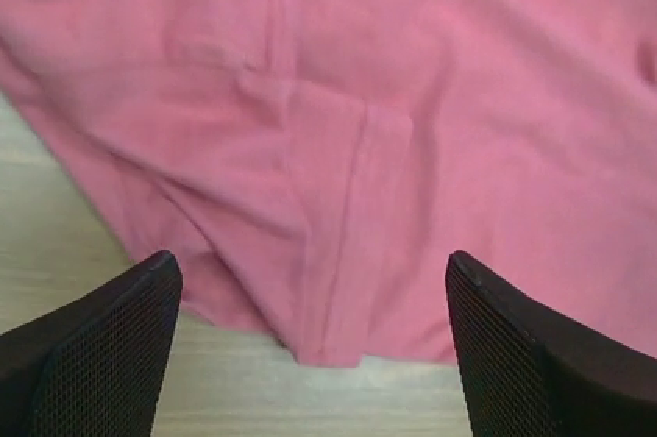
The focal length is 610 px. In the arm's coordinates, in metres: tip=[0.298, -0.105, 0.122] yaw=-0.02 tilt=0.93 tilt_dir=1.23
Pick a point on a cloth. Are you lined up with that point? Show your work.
Cloth: pixel (319, 64)
Where the gripper would land, going straight down: (220, 232)
Error right in the image ≈ 0.045 m
Error up in the image ≈ 0.071 m
Image right, in the arm's axes = (cos(yaw), sin(yaw)) = (cos(-0.02), sin(-0.02)) = (1.000, -0.020)
Image up, in the arm's axes = (-sin(yaw), cos(yaw)) = (0.020, 1.000)
Move = error right × image right + error up × image up = 0.045 × (1.000, -0.020) + 0.071 × (0.020, 1.000) = (0.046, 0.070) m
Goal = tip + move = (0.298, -0.105) + (0.046, 0.070) = (0.344, -0.035) m
Length of the move = √(0.046² + 0.070²) = 0.084 m
Lined up (within 0.02 m)? 0.084 ≥ 0.02, so no
